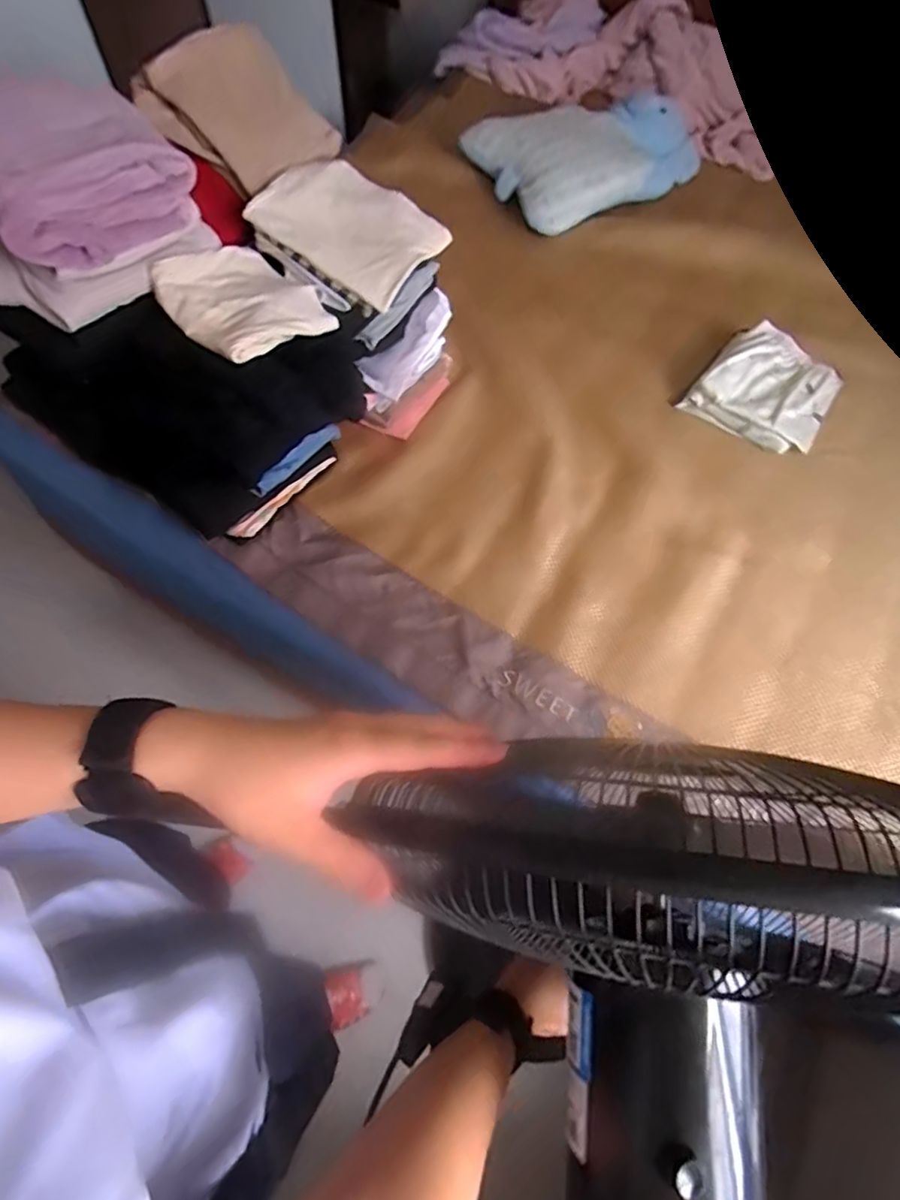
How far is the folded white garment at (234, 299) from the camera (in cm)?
81.2
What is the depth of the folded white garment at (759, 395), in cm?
105.4
